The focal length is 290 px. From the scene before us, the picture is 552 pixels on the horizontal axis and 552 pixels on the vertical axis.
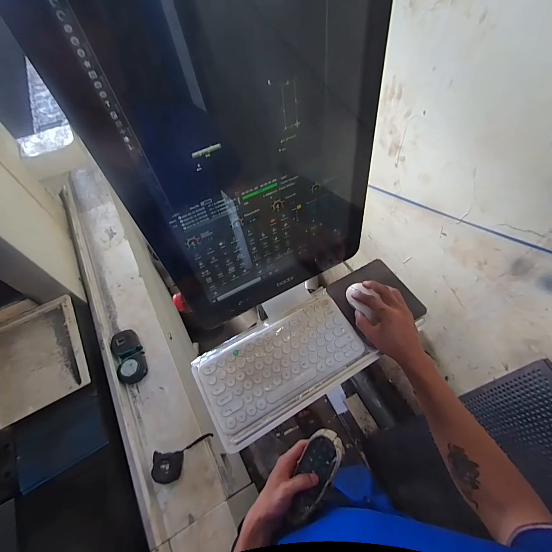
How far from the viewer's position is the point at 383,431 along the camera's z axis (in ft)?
4.52

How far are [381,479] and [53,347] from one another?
4.618 ft

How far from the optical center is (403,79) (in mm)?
683

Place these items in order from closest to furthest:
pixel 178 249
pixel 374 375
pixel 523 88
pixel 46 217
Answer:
pixel 178 249 → pixel 523 88 → pixel 46 217 → pixel 374 375

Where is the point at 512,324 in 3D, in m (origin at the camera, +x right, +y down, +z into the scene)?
(0.571, 0.117, 0.701)

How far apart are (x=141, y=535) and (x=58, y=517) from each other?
194 millimetres

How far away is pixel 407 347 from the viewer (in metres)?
0.50

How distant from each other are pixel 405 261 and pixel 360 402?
0.88m

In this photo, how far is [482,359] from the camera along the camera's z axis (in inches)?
33.11

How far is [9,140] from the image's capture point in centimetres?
101.2

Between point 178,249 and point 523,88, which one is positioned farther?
point 523,88

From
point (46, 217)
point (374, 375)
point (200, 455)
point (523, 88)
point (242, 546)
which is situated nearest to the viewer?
point (242, 546)

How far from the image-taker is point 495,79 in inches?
20.21

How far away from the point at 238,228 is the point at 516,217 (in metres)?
0.57

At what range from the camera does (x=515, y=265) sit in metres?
0.63

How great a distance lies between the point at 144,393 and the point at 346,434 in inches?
41.46

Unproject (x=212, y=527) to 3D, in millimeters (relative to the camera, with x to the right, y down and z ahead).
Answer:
(-143, 569, 658)

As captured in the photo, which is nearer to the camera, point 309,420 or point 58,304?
point 58,304

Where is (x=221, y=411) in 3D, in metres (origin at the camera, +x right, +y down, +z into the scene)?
(-0.090, 0.226, 0.485)

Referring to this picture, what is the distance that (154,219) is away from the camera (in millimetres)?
329

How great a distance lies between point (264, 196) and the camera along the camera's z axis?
381 millimetres

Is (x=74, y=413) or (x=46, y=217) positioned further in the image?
(x=46, y=217)

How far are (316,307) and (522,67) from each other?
0.52 m
